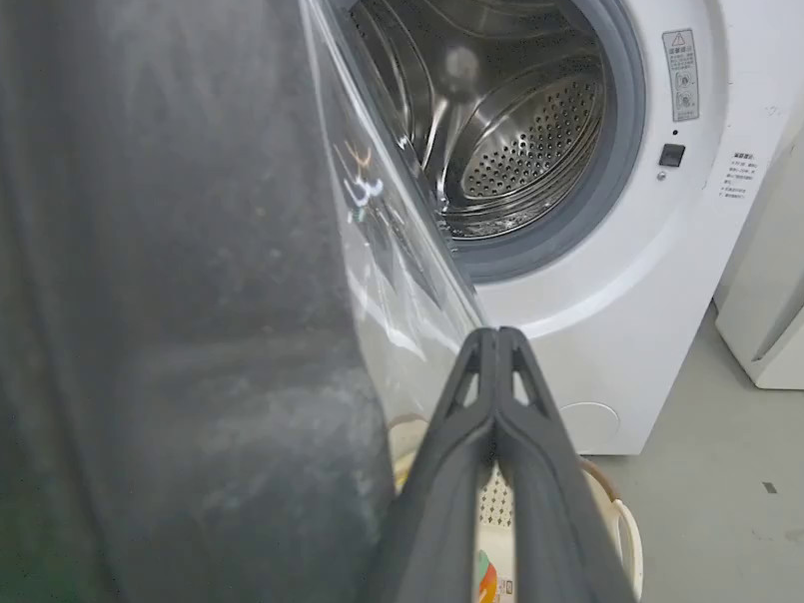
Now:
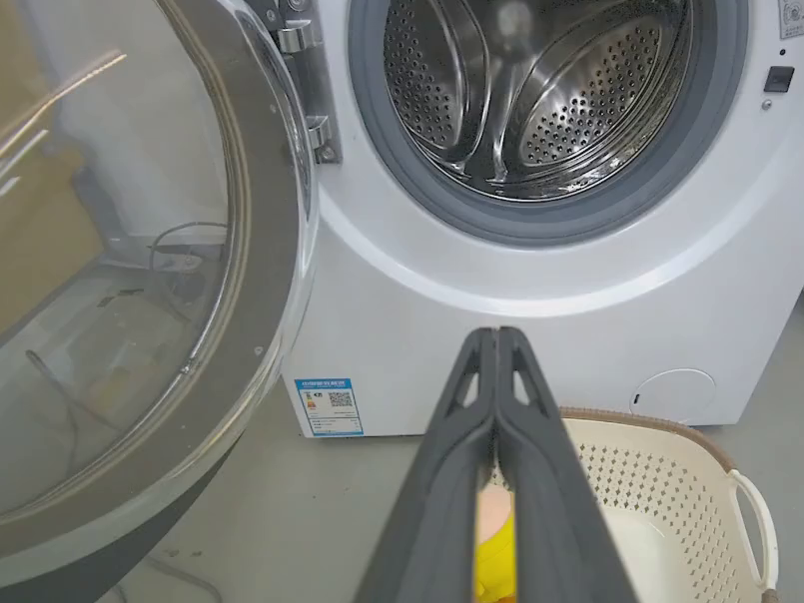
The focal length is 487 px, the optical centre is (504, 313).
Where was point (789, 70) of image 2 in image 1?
[681, 148]
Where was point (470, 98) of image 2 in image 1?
[417, 130]
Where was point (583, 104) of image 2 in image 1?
[523, 146]
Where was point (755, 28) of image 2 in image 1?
[651, 110]
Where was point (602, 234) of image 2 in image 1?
[515, 276]
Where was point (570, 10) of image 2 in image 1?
[512, 61]
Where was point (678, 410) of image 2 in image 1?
[584, 440]
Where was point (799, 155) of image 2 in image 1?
[689, 221]
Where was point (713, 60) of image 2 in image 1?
[615, 134]
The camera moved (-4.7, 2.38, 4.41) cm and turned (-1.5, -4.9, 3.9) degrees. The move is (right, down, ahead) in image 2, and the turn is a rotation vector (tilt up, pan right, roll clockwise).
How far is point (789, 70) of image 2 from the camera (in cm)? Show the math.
Same point in image 1: (681, 148)
Lens distortion: too large to triangulate
Depth by eye ≈ 41.9 cm
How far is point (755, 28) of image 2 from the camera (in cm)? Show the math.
Same point in image 1: (651, 110)
Lens distortion: too large to triangulate
Depth by eye ≈ 40.0 cm
